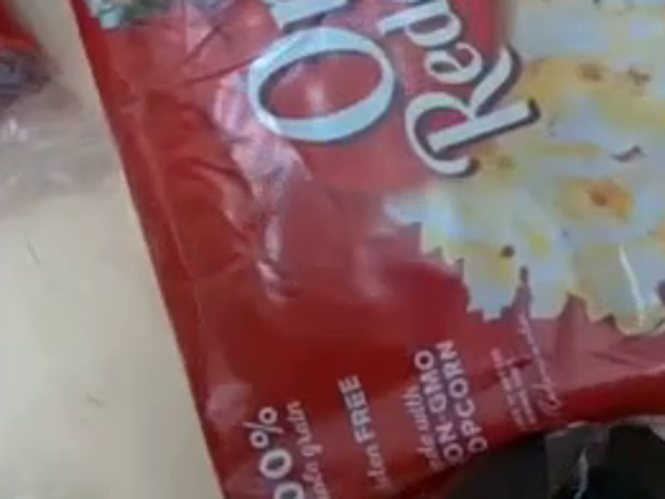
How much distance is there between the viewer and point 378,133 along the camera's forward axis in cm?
10.3

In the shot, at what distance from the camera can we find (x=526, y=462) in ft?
0.28

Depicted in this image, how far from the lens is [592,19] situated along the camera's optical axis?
0.10 meters

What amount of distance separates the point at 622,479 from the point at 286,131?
2.29 inches

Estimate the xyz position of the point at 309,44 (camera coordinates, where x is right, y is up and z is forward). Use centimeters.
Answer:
(-0.2, 2.5, 10.7)

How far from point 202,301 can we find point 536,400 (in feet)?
0.14

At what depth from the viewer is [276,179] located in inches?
4.12

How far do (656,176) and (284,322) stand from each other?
0.05m

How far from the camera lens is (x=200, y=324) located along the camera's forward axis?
0.342ft

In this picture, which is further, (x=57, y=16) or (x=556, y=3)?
(x=57, y=16)

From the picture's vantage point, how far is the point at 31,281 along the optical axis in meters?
0.12

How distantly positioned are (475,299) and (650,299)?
21 millimetres

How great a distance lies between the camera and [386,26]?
106 millimetres

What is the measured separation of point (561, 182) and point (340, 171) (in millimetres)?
27

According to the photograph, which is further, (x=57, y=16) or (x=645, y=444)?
(x=57, y=16)

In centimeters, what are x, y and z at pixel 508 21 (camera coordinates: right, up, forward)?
(2.2, 2.9, 10.3)

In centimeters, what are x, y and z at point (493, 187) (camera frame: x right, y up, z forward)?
(2.0, 0.8, 9.9)

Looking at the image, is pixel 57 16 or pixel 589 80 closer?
pixel 589 80

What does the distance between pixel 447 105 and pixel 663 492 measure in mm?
53

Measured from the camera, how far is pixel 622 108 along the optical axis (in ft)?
0.32

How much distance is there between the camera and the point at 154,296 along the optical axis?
0.396 feet
